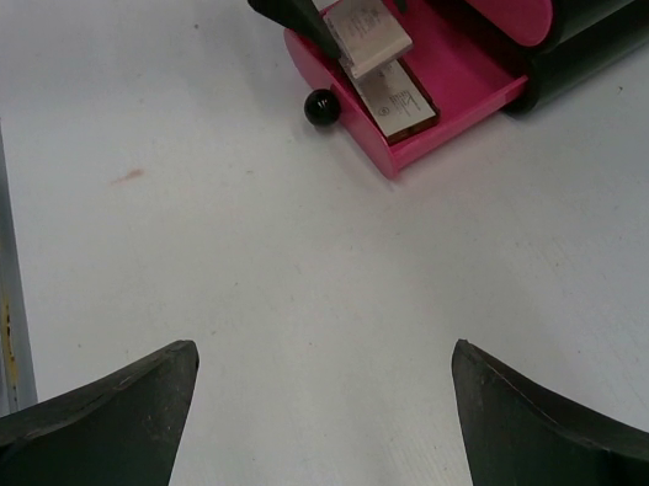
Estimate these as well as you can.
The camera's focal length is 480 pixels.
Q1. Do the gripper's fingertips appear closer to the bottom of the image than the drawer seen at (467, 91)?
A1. yes

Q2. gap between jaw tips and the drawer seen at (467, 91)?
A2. approx. 0.344m

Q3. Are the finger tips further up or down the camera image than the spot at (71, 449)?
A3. up

